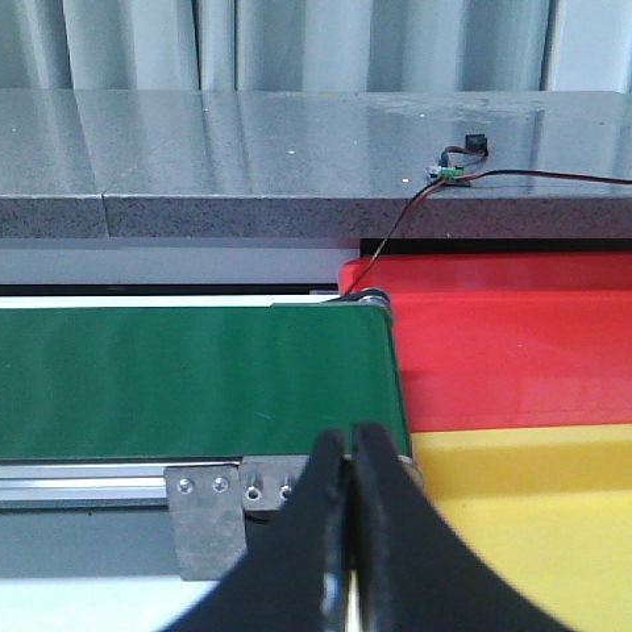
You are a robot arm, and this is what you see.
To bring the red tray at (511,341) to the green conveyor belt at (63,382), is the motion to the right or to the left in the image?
left

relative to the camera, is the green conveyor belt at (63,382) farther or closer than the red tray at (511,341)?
closer

